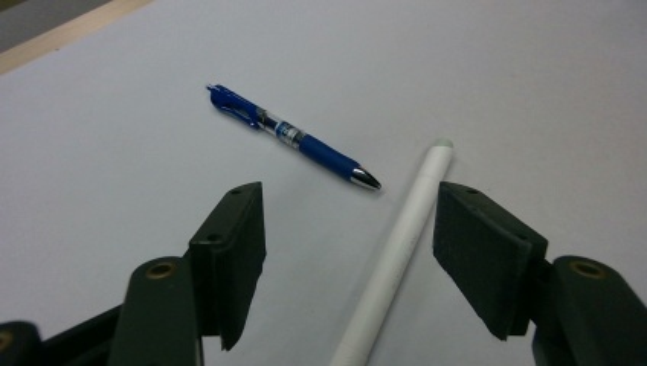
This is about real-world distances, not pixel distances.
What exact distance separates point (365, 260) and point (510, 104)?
0.137 meters

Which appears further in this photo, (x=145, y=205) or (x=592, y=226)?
(x=145, y=205)

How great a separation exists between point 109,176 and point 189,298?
19.8cm

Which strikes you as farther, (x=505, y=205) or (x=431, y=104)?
(x=431, y=104)

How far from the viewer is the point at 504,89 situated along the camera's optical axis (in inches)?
8.41

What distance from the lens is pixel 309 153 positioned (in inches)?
7.71

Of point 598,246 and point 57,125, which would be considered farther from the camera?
point 57,125

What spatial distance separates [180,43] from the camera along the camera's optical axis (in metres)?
0.289

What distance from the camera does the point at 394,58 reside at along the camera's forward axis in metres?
0.243

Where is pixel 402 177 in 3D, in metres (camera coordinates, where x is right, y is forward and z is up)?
(0.045, 0.188, 0.003)

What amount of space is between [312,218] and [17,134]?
244mm

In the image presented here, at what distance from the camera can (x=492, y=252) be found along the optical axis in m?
0.076

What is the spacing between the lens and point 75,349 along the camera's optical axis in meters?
0.060

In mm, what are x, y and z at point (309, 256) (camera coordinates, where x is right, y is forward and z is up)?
(-7, 169, -38)

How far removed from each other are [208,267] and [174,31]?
0.993ft

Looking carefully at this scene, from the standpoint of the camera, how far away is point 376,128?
0.209m

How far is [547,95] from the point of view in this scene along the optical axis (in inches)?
8.13
